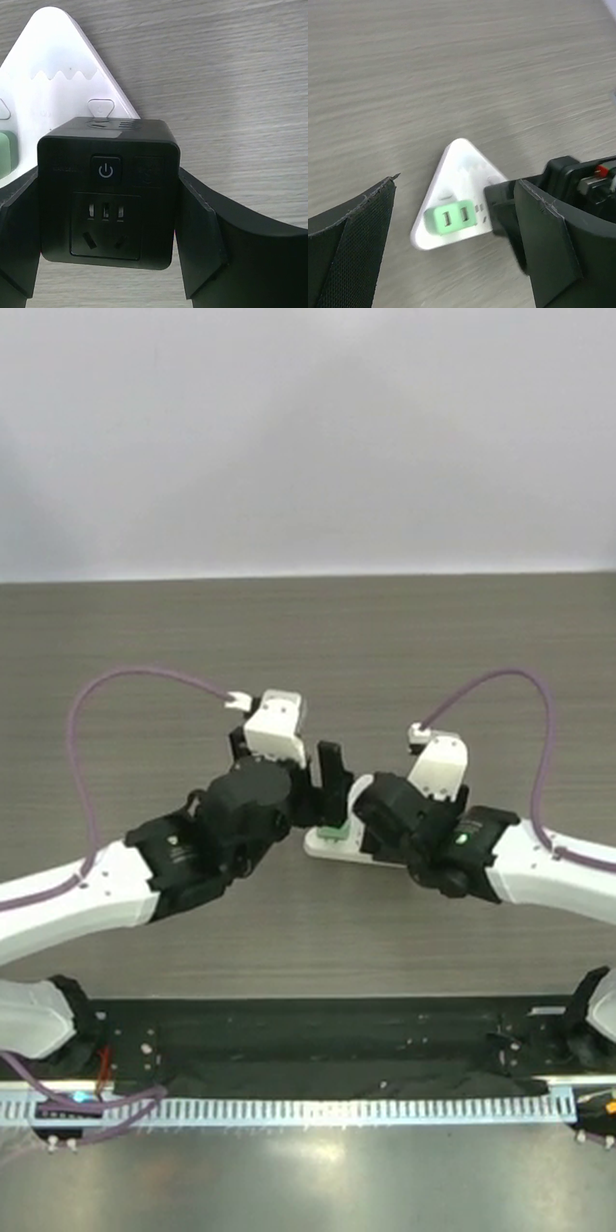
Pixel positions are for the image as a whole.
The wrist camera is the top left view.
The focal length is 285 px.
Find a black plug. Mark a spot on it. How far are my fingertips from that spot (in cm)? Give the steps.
Where the fingertips would meet: pixel (110, 175), depth ≈ 14.9 cm
Black plug: pixel (108, 188), depth ≈ 11.6 cm
Forward = object depth - fingertip depth = 11.6 - 14.9 = -3.3 cm
Right of the fingertips ≈ 0.0 cm
Down from the fingertips ≈ 0.1 cm
Distance = sqrt(forward^2 + right^2 + down^2) = sqrt((-3.3)^2 + 0.0^2 + 0.1^2) = 3.3 cm
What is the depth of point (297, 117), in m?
0.196
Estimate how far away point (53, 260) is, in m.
0.125
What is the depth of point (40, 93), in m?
0.177
